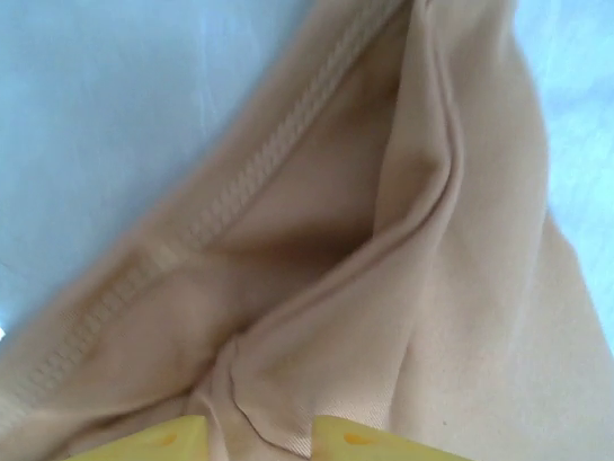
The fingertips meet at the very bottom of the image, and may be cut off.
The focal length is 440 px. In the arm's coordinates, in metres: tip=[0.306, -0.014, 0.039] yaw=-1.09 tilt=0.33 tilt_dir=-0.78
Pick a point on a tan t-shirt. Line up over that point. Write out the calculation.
Tan t-shirt: at (353, 282)
Going straight down, the gripper lands at: (252, 424)
Gap right in the picture ≈ 0.023 m
Gap up in the picture ≈ 0.030 m
Picture right, in the arm's axes = (cos(yaw), sin(yaw)) = (cos(-1.09), sin(-1.09)) = (0.462, -0.887)
Picture up, in the arm's axes = (-sin(yaw), cos(yaw)) = (0.887, 0.462)
Move = gap right × picture right + gap up × picture up = 0.023 × (0.462, -0.887) + 0.030 × (0.887, 0.462) = (0.037, -0.007) m
Target = tip + move = (0.306, -0.014) + (0.037, -0.007) = (0.343, -0.021) m
Distance to move = √(0.037² + (-0.007)²) = 0.038 m
Already lined up (within 0.02 m)? 0.038 ≥ 0.02, so no
